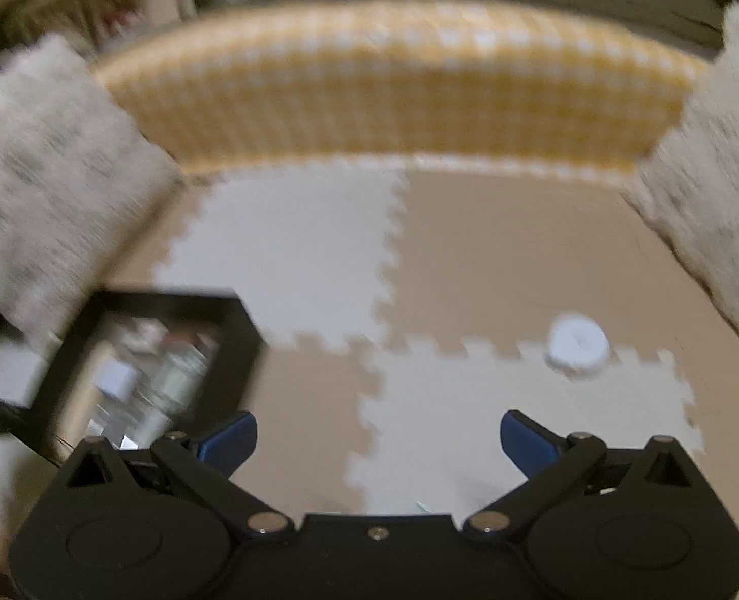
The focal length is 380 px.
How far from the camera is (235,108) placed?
448 mm

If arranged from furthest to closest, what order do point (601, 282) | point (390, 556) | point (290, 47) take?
point (290, 47), point (601, 282), point (390, 556)

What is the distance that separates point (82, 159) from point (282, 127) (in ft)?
0.92

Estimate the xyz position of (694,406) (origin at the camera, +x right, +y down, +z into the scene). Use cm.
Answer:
(28.7, 9.0, 23.2)

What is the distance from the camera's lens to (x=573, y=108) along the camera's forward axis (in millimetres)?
370

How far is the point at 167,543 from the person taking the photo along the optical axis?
1.72 inches

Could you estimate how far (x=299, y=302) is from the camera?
0.36 metres

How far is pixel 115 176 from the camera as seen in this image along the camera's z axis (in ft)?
1.32

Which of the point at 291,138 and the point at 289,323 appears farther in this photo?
the point at 291,138

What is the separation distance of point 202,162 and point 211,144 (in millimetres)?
48

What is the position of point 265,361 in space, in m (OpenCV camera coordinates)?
(-0.090, 0.053, 0.316)

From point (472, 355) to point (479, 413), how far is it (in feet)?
0.17

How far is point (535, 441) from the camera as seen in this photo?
98mm

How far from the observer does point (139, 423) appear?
0.907 feet

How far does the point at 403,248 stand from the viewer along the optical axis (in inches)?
15.41

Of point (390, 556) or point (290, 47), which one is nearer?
point (390, 556)

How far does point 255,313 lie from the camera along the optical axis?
0.35m

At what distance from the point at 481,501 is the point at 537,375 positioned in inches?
4.43

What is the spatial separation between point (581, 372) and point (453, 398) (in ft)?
0.36

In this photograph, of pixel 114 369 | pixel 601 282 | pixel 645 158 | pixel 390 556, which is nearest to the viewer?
pixel 390 556

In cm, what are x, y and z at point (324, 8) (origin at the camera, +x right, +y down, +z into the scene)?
(-5.9, -35.8, 36.0)

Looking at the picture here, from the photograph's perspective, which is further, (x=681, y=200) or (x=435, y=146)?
(x=435, y=146)

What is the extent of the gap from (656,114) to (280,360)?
1.729ft
